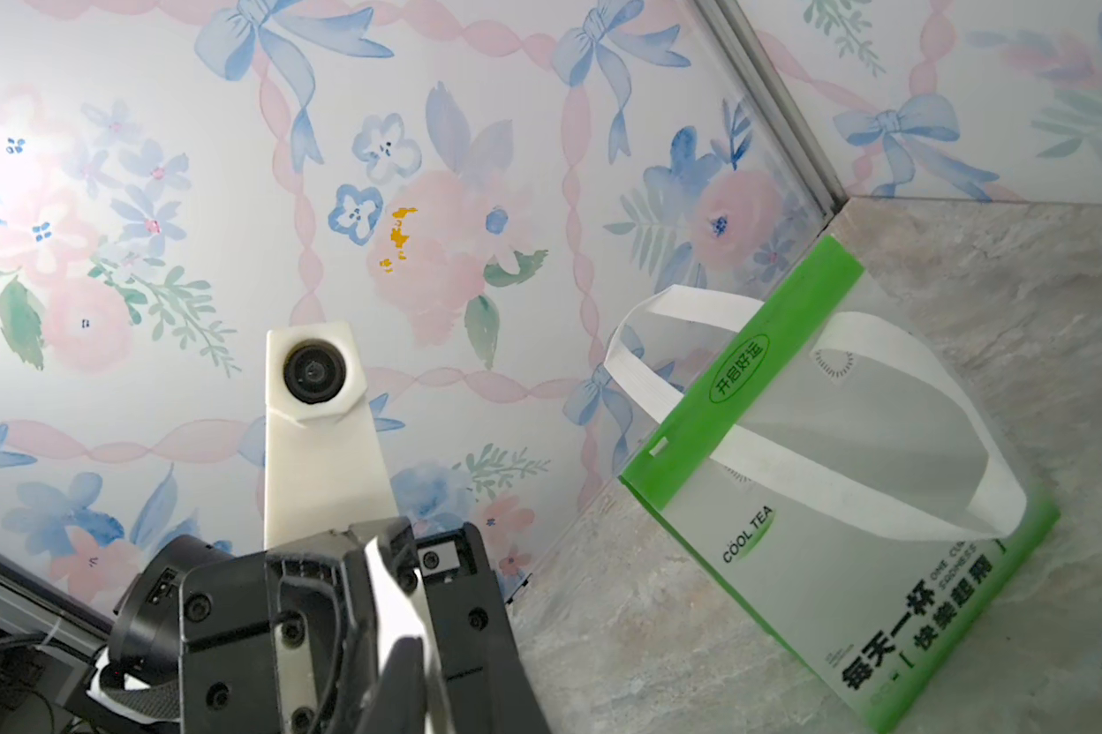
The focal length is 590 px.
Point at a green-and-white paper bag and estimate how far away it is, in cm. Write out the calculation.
Position in the image: (825, 468)
Endpoints: (709, 571), (934, 353)
Apparent size = sqrt((934 - 709)^2 + (571 - 353)^2) = 313 px
True size: about 17.7 cm
Depth = focal length * true size / apparent size = 590 * 17.7 / 313 = 33.4 cm
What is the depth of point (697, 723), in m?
0.52
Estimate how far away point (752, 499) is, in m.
0.38
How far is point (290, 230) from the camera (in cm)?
63.5
